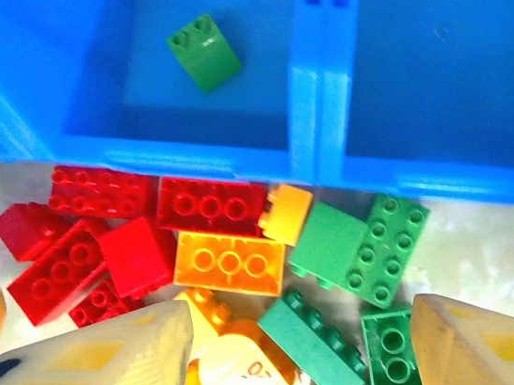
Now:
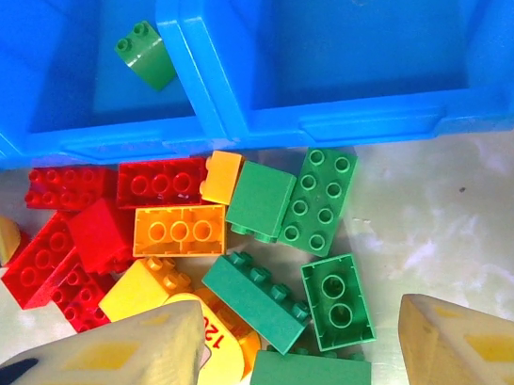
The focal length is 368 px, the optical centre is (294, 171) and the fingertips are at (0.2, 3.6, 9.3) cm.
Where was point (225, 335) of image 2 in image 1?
[273, 375]
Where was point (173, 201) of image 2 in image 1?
[223, 228]
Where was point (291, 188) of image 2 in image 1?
[362, 237]
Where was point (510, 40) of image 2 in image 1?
out of view
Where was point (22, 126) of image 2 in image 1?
[53, 123]
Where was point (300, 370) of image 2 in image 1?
out of view
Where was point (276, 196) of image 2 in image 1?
[346, 243]
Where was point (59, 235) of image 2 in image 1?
[82, 247]
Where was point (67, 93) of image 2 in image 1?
[101, 83]
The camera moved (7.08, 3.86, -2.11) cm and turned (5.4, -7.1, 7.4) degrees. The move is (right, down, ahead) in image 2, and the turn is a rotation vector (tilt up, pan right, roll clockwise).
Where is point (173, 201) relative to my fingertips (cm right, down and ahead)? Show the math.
Same point in image 1: (223, 228)
Lens distortion: small
Corrected for the turn = (223, 228) rotated by (-5.4, 7.1, -7.4) degrees = (279, 269)
Parallax in x = 279 - 173 = 106 px
Pixels from centre = 279 - 294 = -15 px
Depth = (focal length * move right - pixels from centre * move ahead) / parallax = (368 * 7.08 - (-15) * (-2.11)) / 106 = (2605.44 - 31.65) / 106 = 2573.79 / 106 = 24.3 cm
Right of the camera = (x - centre x) * depth / focal length = (173 - 294) * 24.3 / 368 = -8.0 cm
Down from the camera = (y - centre y) * depth / focal length = (201 - 171) * 24.3 / 368 = 2.0 cm
From the fingertips = (right, down, depth) - fingertips = (-8.0, 2.0, 24.3) - (0.2, 3.6, 9.3) = (-8.2, -1.6, 15.0) cm
Would closing now pinch that exact spot? no
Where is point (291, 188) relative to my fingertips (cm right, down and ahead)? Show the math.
Same point in image 1: (362, 237)
Lens distortion: small
Corrected for the turn = (362, 237) rotated by (-5.4, 7.1, -7.4) degrees = (423, 263)
Parallax in x = 423 - 291 = 132 px
Pixels from centre = 423 - 294 = 129 px
Depth = (focal length * move right - pixels from centre * move ahead) / parallax = (368 * 7.08 - 129 * (-2.11)) / 132 = (2605.44 - (-272.19)) / 132 = 2877.63 / 132 = 21.8 cm
Right of the camera = (x - centre x) * depth / focal length = (291 - 294) * 21.8 / 368 = -0.2 cm
Down from the camera = (y - centre y) * depth / focal length = (188 - 171) * 21.8 / 368 = 1.0 cm
From the fingertips = (right, down, depth) - fingertips = (-0.2, 1.0, 21.8) - (0.2, 3.6, 9.3) = (-0.4, -2.6, 12.5) cm
Would closing now pinch that exact spot? no
